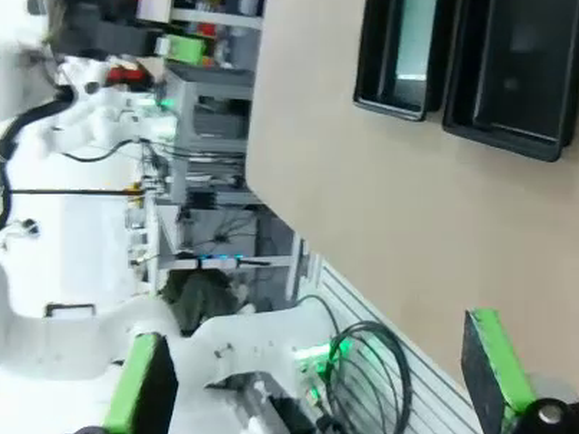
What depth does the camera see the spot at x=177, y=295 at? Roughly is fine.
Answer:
Around 2990 mm.
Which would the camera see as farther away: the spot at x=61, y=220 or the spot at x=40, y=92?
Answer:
The spot at x=61, y=220.
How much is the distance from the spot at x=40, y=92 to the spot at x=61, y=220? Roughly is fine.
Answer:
Around 2341 mm.
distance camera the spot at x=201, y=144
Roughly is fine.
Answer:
Around 2568 mm.
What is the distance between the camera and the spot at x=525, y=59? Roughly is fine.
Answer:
Around 381 mm.
